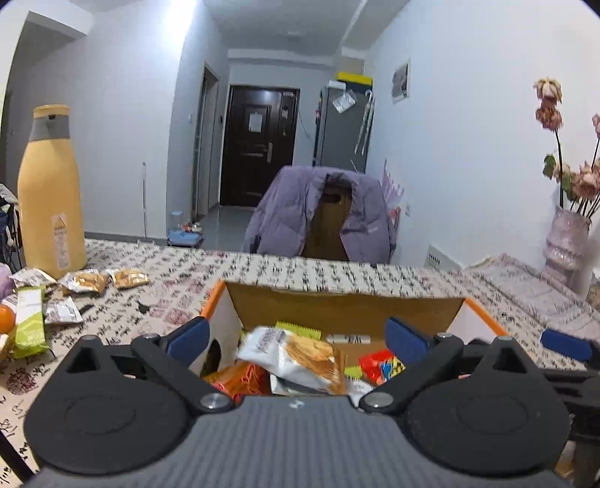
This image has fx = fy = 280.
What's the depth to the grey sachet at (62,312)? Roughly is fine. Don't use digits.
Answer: Twenty-seven centimetres
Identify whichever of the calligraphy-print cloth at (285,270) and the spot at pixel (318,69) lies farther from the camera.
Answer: The spot at pixel (318,69)
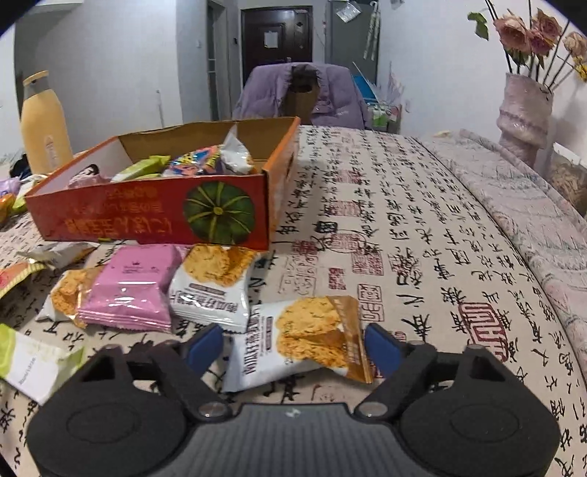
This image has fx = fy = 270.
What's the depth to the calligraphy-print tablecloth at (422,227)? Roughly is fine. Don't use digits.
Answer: Twenty-six centimetres
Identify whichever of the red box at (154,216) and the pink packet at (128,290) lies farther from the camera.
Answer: The red box
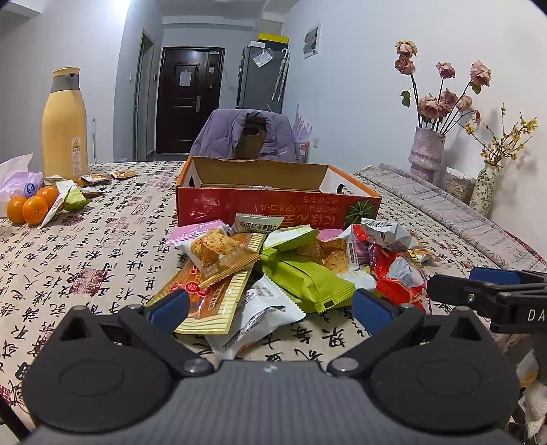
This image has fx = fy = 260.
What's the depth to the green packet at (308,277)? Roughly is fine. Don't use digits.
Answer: Twenty-two centimetres
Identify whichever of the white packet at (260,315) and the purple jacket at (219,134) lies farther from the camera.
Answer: The purple jacket
